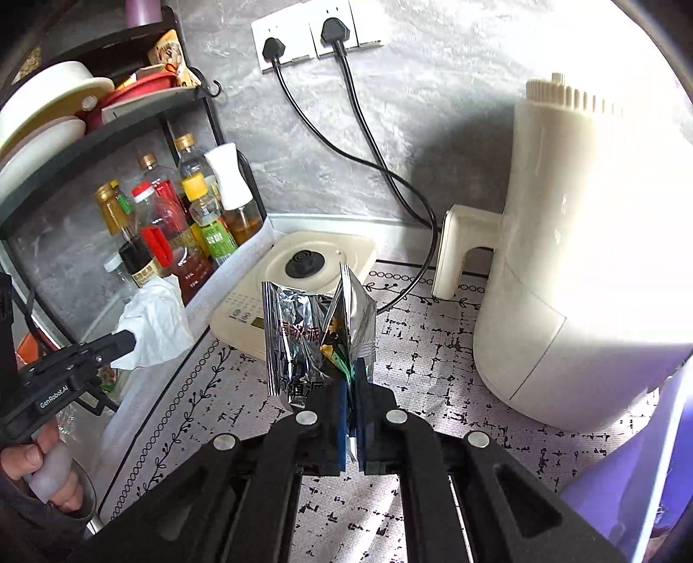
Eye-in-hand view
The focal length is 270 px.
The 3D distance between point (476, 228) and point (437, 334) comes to 5 inches.
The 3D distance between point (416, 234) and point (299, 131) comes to 9 inches.
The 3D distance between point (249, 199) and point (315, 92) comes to 8 inches.
